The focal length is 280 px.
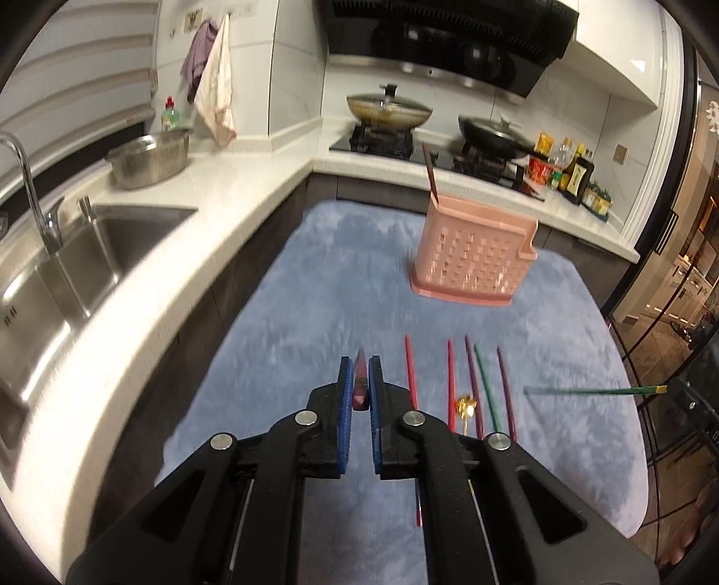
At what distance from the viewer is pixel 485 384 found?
316mm

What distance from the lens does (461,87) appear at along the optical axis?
36.70 inches

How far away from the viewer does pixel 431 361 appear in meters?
0.337

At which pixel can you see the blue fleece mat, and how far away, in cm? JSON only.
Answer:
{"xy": [337, 293], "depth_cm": 40.8}

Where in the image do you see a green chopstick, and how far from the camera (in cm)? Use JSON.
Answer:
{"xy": [584, 390], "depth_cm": 30.8}

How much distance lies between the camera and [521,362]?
0.345 m

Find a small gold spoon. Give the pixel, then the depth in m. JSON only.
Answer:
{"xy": [468, 405], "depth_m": 0.281}

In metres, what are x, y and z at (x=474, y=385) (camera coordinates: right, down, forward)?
(0.143, 0.117, 0.312)

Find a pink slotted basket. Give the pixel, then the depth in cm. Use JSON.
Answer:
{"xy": [472, 261], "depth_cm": 37.5}

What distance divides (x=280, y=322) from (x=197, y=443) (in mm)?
191

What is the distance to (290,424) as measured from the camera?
0.068 m

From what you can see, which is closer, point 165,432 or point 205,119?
point 165,432

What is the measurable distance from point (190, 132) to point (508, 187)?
98.4cm

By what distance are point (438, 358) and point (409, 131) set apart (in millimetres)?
879

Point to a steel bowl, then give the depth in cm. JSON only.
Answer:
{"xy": [151, 158], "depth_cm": 46.8}

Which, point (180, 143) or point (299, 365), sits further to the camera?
point (180, 143)

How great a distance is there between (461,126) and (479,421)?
1.006m

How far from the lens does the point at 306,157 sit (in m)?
0.703

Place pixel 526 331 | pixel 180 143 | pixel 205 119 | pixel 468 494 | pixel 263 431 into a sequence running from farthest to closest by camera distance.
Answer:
pixel 205 119
pixel 180 143
pixel 526 331
pixel 263 431
pixel 468 494

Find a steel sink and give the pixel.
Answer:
[90,243]

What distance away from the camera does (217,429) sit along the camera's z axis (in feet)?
0.788

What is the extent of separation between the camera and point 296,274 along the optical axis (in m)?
0.427

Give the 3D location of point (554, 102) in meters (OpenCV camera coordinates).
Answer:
(0.942, -0.917, 0.848)
